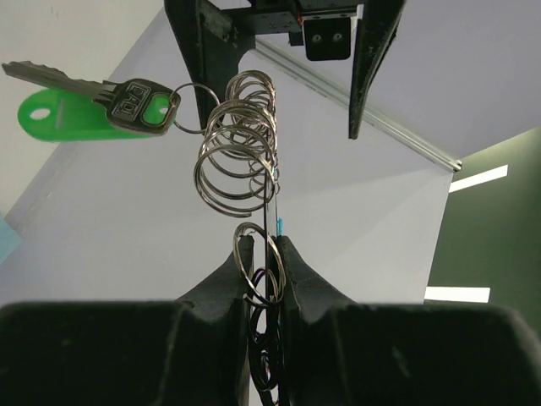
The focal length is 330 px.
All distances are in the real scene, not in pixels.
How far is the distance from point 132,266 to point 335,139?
1.884ft

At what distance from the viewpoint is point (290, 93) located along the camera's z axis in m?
0.86

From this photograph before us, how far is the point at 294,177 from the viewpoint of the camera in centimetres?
80.5

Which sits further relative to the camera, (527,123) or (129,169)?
(527,123)

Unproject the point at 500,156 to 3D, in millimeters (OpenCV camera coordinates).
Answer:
(1345, -281, 1913)

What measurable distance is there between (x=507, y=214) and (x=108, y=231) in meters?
2.03

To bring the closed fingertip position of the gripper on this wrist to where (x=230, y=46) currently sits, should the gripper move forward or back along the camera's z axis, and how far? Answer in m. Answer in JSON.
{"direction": "forward", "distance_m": 0.066}

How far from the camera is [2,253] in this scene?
54.7 centimetres

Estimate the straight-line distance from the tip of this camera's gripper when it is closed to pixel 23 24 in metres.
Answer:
0.47

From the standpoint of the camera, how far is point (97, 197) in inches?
26.04

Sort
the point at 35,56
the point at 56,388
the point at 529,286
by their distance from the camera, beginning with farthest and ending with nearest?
1. the point at 529,286
2. the point at 35,56
3. the point at 56,388

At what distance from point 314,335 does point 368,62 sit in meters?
0.15

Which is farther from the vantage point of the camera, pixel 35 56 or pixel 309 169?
pixel 309 169

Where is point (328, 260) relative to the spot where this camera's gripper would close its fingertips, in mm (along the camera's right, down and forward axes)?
(139, 115, 630)

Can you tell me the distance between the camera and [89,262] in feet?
2.06

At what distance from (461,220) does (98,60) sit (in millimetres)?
1823

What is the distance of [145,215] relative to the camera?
2.246 ft

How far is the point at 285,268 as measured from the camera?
0.340 ft

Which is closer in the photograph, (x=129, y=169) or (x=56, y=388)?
(x=56, y=388)

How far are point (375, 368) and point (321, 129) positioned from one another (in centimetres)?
86.7

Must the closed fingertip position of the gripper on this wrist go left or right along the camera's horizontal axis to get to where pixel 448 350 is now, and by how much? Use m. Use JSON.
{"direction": "right", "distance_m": 0.019}

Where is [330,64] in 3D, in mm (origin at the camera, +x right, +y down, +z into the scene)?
(156, -359, 846)

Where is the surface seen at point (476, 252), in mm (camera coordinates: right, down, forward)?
(1095, 257, 1739)

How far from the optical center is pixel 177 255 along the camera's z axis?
68.6 centimetres

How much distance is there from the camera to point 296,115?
2.788 ft

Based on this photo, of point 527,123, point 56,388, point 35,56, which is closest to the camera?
point 56,388
